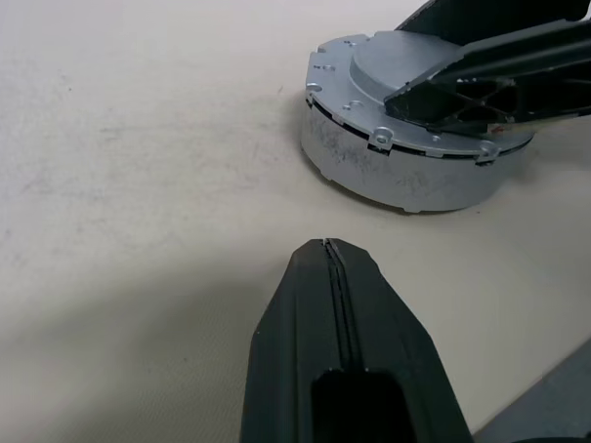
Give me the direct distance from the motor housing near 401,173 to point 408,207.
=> around 1.6 centimetres
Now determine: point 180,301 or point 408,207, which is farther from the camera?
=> point 408,207
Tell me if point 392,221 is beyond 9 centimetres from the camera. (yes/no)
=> yes
